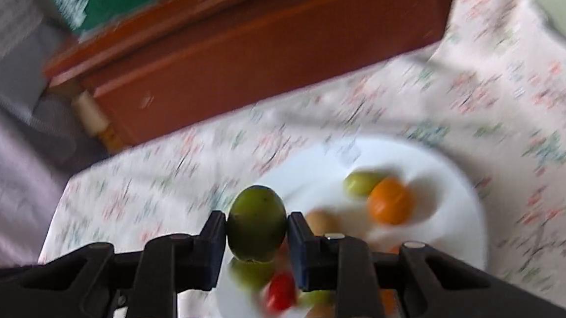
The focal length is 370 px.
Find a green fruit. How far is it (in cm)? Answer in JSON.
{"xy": [257, 215], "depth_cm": 13.9}
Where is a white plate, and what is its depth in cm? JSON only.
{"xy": [449, 221], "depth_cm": 22.2}
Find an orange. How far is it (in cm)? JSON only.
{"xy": [392, 201], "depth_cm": 23.3}
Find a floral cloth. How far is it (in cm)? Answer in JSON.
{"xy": [556, 152], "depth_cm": 21.4}
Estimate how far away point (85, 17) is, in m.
0.329
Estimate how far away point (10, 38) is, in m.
0.524
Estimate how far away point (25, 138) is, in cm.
53.0
